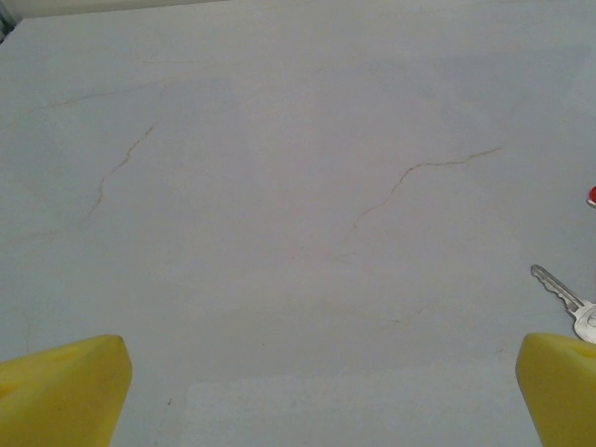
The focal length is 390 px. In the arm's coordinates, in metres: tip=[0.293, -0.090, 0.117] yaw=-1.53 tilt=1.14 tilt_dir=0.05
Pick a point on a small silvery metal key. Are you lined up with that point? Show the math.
Small silvery metal key: at (593, 318)
Going straight down, the gripper lands at: (331, 435)
Offset right in the image ≈ 0.137 m
Offset up in the image ≈ 0.049 m
Image right, in the arm's axes = (cos(yaw), sin(yaw)) = (cos(-1.53), sin(-1.53)) = (0.041, -0.999)
Image up, in the arm's axes = (-sin(yaw), cos(yaw)) = (0.999, 0.041)
Move = offset right × image right + offset up × image up = 0.137 × (0.041, -0.999) + 0.049 × (0.999, 0.041) = (0.055, -0.135) m
Target = tip + move = (0.293, -0.090) + (0.055, -0.135) = (0.348, -0.225) m
Length of the move = √(0.055² + (-0.135)²) = 0.146 m
Lined up (within 0.02 m)? 0.146 ≥ 0.02, so no
